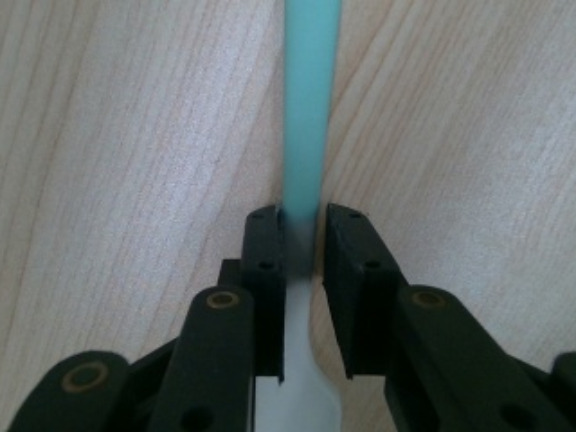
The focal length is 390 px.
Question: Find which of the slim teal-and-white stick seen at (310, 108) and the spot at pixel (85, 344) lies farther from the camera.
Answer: spot at pixel (85, 344)

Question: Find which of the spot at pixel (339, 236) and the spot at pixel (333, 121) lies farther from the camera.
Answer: spot at pixel (333, 121)

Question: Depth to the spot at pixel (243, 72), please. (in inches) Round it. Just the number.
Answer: 4

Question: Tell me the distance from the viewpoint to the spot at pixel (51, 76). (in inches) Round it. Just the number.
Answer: 4

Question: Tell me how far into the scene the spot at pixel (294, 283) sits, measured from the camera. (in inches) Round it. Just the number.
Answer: 4

